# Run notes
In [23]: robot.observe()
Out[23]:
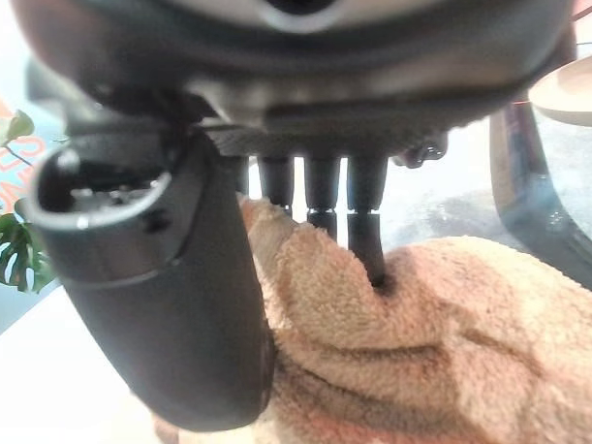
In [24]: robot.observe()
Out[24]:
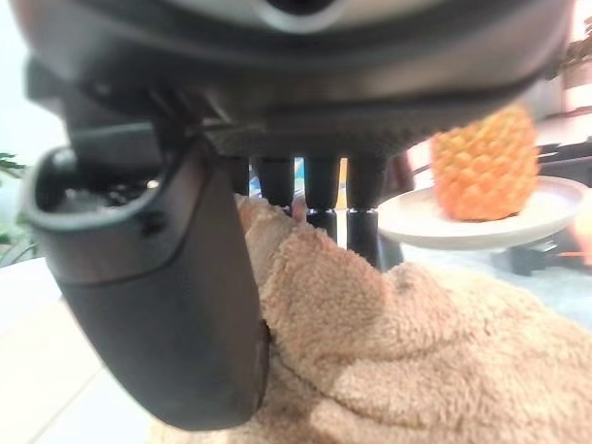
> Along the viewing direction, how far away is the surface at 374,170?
11.2 centimeters
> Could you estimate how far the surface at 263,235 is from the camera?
8.4 centimeters
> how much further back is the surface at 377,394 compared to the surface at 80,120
2.1 centimeters
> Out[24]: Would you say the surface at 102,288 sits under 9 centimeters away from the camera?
Yes
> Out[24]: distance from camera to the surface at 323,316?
7.4 centimeters
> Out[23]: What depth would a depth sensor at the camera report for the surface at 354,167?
10.6 centimeters
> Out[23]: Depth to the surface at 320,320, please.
7.0 centimeters
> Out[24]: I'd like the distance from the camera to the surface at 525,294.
8.2 centimeters
